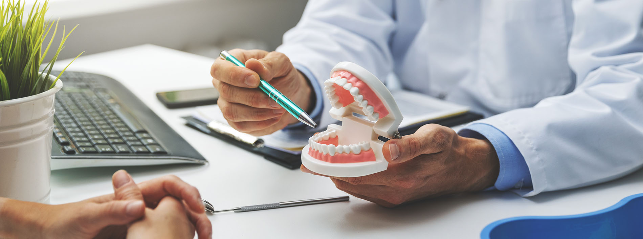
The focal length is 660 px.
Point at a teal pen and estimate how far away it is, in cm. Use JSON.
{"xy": [276, 94], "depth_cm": 69.4}
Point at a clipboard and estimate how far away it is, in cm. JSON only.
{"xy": [295, 155], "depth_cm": 76.4}
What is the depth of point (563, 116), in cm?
69.5
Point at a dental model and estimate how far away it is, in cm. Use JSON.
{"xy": [353, 129], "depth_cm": 60.3}
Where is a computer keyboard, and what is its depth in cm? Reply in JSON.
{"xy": [110, 127], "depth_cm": 78.4}
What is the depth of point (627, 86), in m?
0.712
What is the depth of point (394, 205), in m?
0.639
